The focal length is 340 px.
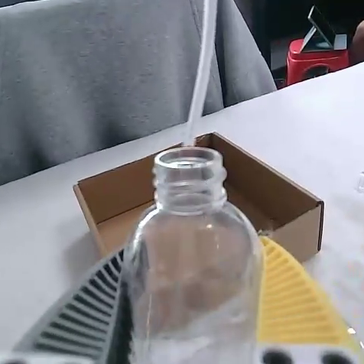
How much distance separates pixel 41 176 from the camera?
446mm

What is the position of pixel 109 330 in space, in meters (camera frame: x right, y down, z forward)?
(-0.017, 0.036, 0.084)

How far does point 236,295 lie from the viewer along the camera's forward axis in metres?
0.096

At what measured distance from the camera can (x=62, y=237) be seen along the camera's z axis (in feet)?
1.122

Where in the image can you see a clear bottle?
(191, 228)

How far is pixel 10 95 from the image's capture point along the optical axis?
39.5 centimetres

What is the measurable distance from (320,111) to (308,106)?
0.086ft

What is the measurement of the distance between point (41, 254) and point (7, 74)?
0.667ft

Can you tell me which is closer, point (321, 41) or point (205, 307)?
point (205, 307)

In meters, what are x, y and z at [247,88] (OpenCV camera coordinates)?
(0.094, -0.134, 0.498)

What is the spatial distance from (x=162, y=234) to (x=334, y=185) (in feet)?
0.929

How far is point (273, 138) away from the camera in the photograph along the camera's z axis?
1.404 feet

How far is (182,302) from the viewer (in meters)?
0.096

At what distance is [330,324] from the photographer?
83mm

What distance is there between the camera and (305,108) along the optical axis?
482mm

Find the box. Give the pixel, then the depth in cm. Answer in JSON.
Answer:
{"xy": [299, 234], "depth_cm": 24.9}

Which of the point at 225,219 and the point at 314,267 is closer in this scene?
the point at 225,219

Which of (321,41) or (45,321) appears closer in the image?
(45,321)

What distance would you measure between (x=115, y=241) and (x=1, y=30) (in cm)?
25.1
